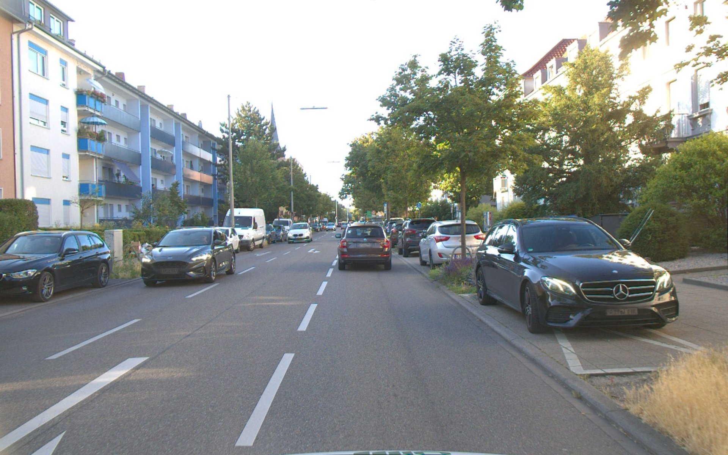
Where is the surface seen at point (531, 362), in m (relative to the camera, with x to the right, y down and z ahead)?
(1.77, 1.45, 6.72)

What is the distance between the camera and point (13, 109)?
3346 centimetres

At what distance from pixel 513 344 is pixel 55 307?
9506 mm

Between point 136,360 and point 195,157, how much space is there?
229ft

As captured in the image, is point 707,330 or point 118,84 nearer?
point 707,330

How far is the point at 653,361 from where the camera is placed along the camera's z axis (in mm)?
6309

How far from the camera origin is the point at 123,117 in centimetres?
4927

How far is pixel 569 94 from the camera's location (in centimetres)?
2693

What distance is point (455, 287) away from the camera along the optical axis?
13.8 meters

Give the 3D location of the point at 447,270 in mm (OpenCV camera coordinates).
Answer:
(1916, 1095, 15029)

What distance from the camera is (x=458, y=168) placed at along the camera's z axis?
1683cm

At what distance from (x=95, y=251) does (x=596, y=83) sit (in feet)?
66.1

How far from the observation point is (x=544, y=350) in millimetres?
7139

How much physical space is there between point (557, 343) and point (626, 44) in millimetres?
3389

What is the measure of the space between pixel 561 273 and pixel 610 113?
19988 millimetres

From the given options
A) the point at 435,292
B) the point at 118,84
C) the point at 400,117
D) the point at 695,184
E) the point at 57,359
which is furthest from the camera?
the point at 118,84

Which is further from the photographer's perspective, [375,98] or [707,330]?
[375,98]

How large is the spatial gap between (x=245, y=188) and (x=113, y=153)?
10579 millimetres

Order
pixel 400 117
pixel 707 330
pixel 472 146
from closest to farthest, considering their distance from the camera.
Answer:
pixel 707 330
pixel 472 146
pixel 400 117

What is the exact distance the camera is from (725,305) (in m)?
9.60

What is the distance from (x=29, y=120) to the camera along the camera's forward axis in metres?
35.0

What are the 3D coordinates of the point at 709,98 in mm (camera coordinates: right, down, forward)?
(13865, -4879, 25029)

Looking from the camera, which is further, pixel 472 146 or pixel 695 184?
pixel 695 184
